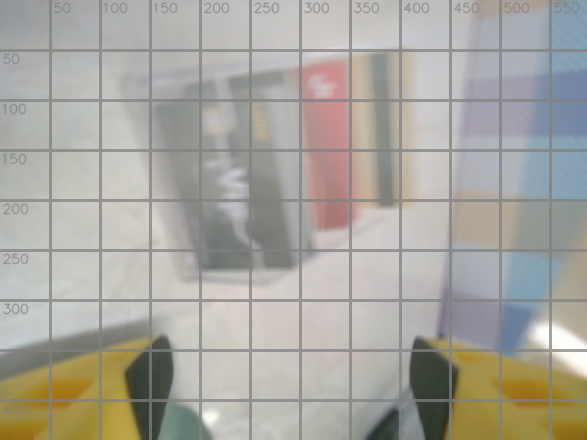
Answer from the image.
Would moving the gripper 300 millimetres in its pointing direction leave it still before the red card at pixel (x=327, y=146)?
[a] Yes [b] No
b
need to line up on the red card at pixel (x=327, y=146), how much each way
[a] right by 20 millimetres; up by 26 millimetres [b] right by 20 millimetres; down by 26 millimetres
a
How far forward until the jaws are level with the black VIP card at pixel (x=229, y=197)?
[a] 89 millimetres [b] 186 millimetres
a
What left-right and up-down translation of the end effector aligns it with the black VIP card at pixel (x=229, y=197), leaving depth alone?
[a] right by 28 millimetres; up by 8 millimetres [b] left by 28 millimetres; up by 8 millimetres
b
